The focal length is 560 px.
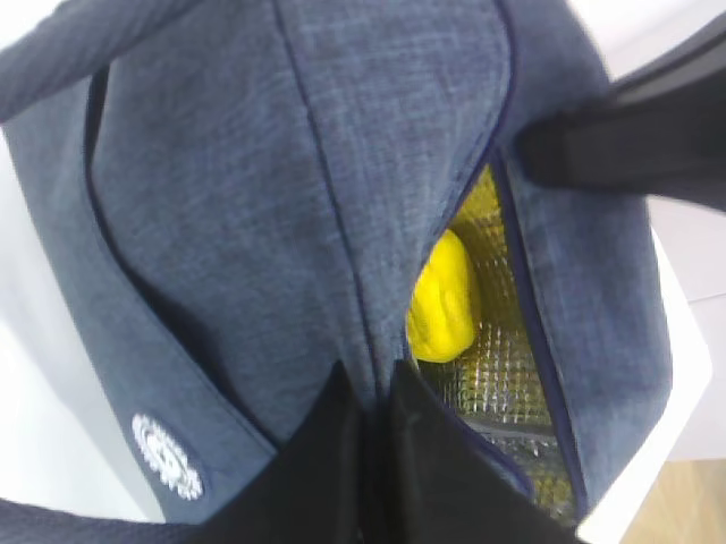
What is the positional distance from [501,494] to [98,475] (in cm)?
20.8

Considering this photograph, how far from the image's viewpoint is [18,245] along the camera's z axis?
22.9 centimetres

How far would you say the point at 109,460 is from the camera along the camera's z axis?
23.1 centimetres

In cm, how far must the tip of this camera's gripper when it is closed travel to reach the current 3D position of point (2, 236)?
18.6

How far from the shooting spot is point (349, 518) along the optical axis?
6.6cm

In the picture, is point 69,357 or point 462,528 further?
point 69,357

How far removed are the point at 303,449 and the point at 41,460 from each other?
0.18 metres

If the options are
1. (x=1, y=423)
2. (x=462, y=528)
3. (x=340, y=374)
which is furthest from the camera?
(x=1, y=423)

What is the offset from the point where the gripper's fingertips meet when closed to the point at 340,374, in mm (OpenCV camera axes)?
(-7, -9, -15)

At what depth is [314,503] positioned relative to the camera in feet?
0.23

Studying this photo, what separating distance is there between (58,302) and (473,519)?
219 millimetres

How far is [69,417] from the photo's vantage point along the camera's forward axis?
0.23 meters

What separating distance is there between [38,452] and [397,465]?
192mm

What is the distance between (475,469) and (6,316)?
0.691ft

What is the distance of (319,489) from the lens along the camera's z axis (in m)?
0.07

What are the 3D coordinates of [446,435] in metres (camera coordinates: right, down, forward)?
(0.013, 0.028, 0.086)

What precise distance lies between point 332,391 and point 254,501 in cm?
3.2

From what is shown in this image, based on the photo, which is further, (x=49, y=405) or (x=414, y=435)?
(x=49, y=405)

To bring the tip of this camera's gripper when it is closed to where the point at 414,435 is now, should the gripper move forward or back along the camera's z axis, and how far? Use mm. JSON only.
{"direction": "back", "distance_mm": 35}

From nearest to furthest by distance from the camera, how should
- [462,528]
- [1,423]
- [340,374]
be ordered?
[462,528] < [340,374] < [1,423]

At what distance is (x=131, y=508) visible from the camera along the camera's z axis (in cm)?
23.0

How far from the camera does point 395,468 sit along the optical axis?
0.273 feet

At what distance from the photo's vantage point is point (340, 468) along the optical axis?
0.253ft

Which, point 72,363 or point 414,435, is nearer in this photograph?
point 414,435

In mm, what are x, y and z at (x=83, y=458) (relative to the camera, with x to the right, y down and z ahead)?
(-112, 82, 225)

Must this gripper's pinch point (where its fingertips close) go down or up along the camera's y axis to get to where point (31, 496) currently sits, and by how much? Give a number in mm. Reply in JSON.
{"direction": "down", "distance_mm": 59}

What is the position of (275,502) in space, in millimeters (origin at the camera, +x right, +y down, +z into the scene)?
(-11, 31, 69)
